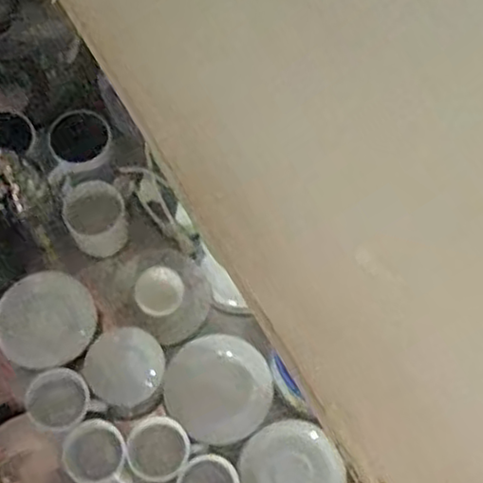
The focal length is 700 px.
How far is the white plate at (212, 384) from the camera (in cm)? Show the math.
Edges: (218, 334), (218, 448)
Physical size ≈ 16.8 cm
Size in pixels = 448 − 334 = 114 px
Depth = focal length × physical size / size in pixels = 700 × 16.8 / 114 = 103.2 cm
